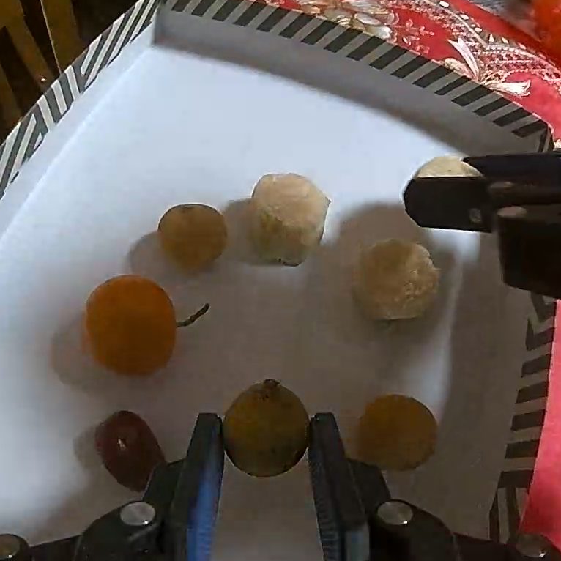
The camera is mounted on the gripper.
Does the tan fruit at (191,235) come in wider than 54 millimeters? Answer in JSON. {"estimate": false}
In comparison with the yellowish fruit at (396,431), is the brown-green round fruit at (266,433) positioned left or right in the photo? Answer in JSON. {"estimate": "left"}
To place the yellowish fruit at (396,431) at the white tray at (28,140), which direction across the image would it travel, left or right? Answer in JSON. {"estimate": "left"}
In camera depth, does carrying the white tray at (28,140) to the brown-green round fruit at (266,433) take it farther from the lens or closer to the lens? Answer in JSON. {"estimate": "closer"}
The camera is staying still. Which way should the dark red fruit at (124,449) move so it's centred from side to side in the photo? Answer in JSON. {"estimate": "right"}
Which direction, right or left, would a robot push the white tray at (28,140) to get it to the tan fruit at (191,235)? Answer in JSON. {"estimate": "right"}
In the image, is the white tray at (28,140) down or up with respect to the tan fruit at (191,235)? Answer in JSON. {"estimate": "up"}
